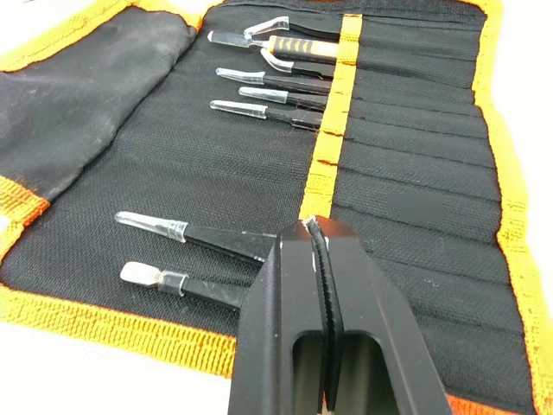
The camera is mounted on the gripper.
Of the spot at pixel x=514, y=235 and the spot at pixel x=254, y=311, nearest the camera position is the spot at pixel x=254, y=311.
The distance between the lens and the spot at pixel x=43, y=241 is 11 cm.
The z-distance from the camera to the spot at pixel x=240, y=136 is 14 cm.
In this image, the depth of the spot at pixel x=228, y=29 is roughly 20 cm.
